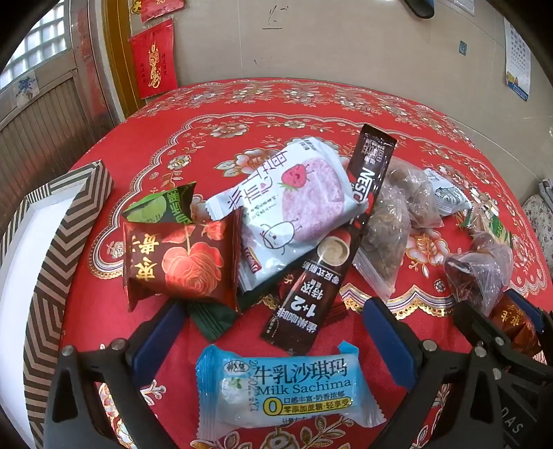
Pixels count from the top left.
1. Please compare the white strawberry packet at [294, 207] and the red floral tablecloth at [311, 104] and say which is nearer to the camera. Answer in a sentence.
Of the white strawberry packet at [294, 207] and the red floral tablecloth at [311, 104], the lower depth value goes to the white strawberry packet.
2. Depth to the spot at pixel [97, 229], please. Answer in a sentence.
The spot at pixel [97, 229] appears at a camera distance of 15.0 cm.
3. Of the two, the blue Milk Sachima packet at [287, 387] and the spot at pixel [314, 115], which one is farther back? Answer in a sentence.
Of the blue Milk Sachima packet at [287, 387] and the spot at pixel [314, 115], the one farther from the camera is the spot at pixel [314, 115].
